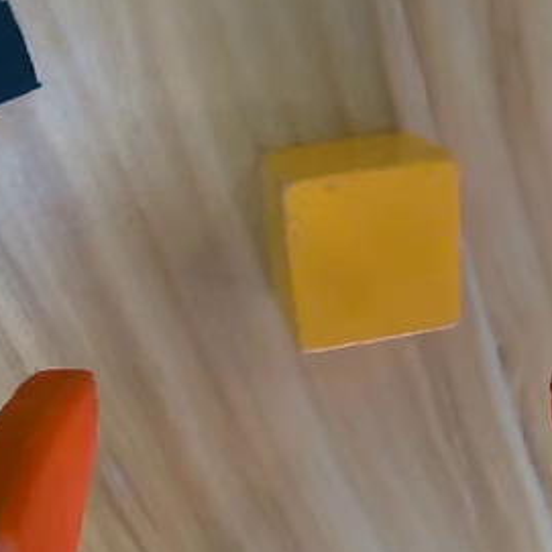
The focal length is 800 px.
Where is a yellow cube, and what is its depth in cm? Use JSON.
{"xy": [361, 212], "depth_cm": 17.0}
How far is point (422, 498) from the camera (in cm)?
25.1
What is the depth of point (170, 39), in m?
0.19
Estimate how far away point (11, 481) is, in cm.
10.8
